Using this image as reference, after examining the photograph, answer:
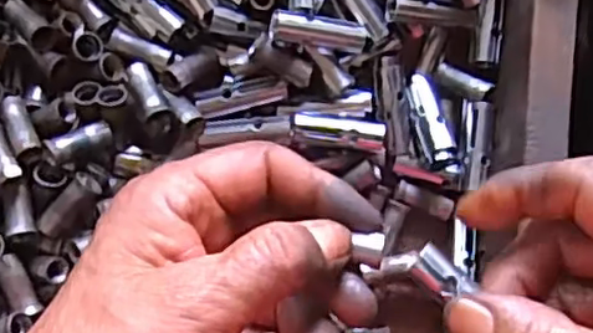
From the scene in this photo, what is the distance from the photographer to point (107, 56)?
305 mm

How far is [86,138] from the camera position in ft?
0.96

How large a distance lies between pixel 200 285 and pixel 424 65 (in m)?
0.16

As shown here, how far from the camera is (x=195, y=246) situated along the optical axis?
232 mm

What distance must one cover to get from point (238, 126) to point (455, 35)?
0.327ft

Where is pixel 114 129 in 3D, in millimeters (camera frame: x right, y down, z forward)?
(-70, -14, 301)

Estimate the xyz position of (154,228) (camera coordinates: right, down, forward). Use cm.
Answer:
(-4.1, 1.8, 22.7)

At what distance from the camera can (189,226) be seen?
0.23m

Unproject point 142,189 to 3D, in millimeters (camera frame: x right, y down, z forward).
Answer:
(-46, 7, 234)

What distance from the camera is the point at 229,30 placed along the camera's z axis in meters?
0.31

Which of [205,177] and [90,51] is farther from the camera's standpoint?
[90,51]

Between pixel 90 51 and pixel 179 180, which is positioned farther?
pixel 90 51

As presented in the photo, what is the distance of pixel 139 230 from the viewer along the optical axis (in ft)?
0.74

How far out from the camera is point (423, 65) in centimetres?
32.2

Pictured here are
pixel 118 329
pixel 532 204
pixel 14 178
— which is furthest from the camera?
pixel 14 178

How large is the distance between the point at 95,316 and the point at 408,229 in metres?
0.15

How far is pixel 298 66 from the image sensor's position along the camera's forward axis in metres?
0.30

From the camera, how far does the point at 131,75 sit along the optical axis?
303 mm

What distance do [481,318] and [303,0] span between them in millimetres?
142

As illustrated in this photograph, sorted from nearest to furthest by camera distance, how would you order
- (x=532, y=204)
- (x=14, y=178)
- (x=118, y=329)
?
(x=118, y=329) < (x=532, y=204) < (x=14, y=178)

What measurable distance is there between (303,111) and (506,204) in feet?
0.34

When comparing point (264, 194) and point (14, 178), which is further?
point (14, 178)

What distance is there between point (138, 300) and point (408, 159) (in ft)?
0.47
